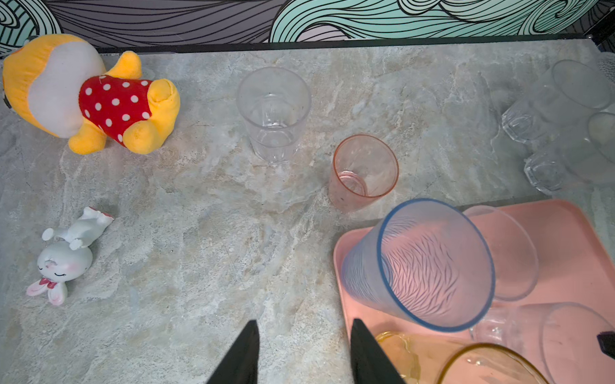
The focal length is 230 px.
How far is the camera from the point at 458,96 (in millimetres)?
418

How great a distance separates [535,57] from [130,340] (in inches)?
31.70

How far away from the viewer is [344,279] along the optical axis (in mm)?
262

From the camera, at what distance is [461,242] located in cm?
17.8

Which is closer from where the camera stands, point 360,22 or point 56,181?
point 56,181

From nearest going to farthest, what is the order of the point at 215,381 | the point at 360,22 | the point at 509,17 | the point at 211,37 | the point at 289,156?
1. the point at 215,381
2. the point at 289,156
3. the point at 211,37
4. the point at 360,22
5. the point at 509,17

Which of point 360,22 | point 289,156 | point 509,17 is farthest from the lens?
point 509,17

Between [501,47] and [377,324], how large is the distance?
56.9cm

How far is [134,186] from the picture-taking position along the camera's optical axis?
0.298 metres

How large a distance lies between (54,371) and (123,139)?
23.3 centimetres

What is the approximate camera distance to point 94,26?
1.203 feet

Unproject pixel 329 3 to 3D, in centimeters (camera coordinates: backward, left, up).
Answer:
(-40.9, -3.8, 30.8)

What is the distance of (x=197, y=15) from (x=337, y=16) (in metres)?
0.243

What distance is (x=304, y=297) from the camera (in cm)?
27.2

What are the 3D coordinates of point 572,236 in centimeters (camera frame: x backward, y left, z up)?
(-33.5, -38.3, -6.1)

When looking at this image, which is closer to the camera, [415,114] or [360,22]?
[415,114]

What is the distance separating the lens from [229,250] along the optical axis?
28.2 centimetres

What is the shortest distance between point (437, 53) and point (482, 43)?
0.378 feet

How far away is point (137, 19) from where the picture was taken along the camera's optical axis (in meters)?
0.373

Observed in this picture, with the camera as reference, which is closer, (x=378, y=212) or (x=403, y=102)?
(x=378, y=212)

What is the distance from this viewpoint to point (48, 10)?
1.116 feet

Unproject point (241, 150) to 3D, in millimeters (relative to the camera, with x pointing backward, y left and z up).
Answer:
(-335, 97, 56)

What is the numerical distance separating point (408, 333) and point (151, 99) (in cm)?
39.9
